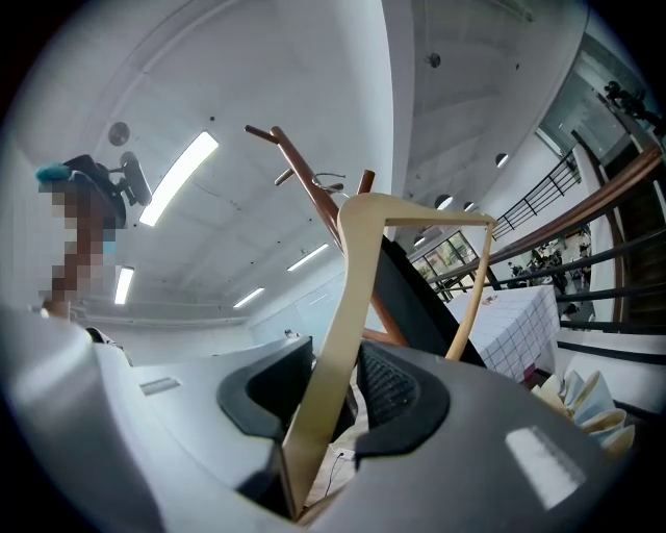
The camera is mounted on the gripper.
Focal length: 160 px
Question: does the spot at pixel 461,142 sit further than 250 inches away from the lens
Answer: No

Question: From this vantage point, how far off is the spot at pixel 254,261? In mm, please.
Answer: Depth: 4230 millimeters.

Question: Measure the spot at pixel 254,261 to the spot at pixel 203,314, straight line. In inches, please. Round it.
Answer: Somewhere around 81 inches.

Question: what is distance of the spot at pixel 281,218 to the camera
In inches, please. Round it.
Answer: About 132 inches.

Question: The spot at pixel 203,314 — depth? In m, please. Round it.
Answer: Roughly 3.42 meters.

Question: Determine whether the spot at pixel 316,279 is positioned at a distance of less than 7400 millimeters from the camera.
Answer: Yes

